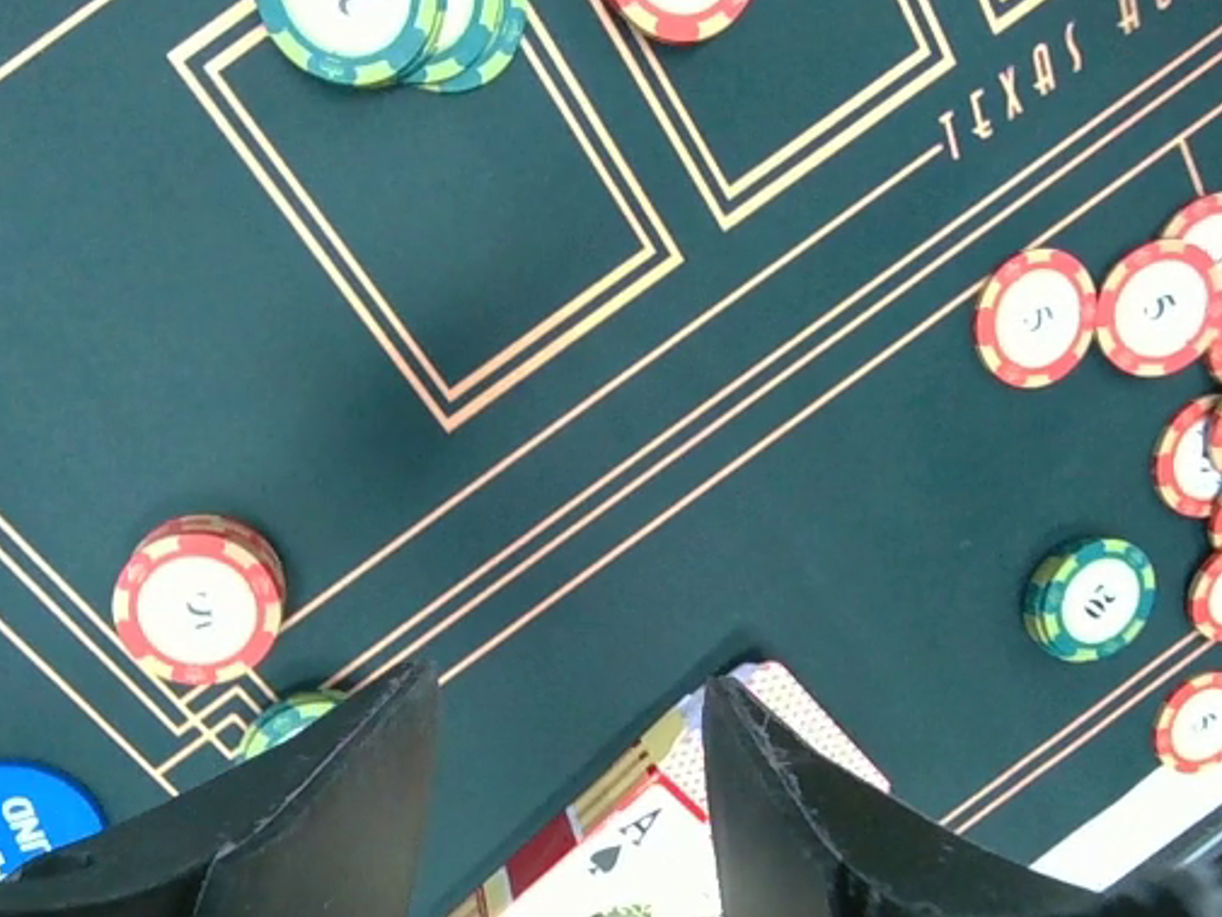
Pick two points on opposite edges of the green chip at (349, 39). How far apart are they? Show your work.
Actual size ≈ 3.4 cm
Edge pixels: (274, 39), (429, 39)
Size in pixels = 429 - 274 = 155 px
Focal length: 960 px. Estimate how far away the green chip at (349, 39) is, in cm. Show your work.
Depth = focal length * actual size / size in pixels = 960 * 3.4 / 155 = 21.1 cm
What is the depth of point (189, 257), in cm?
23.0
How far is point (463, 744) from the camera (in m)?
0.28
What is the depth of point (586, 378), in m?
0.26
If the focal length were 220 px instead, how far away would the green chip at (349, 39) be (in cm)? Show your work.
Depth = focal length * actual size / size in pixels = 220 * 3.4 / 155 = 4.8 cm
